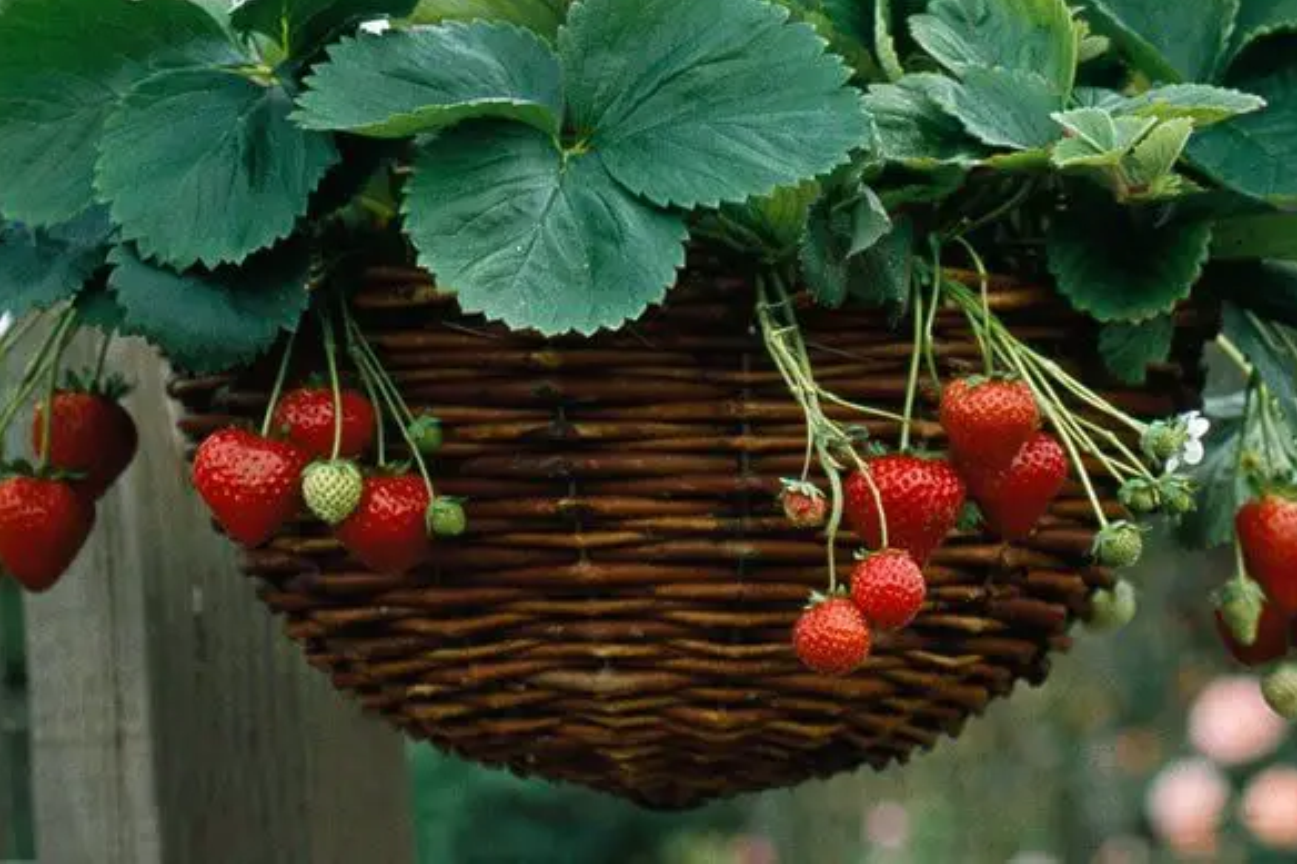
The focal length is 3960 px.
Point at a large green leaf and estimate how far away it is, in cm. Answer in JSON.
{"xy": [702, 92], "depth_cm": 123.2}
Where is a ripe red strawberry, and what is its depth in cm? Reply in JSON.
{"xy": [1284, 547], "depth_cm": 138.6}
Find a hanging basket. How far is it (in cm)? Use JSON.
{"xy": [662, 543], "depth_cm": 127.0}
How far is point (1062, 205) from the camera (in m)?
1.32
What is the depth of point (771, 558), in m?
1.27
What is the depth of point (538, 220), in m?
1.22
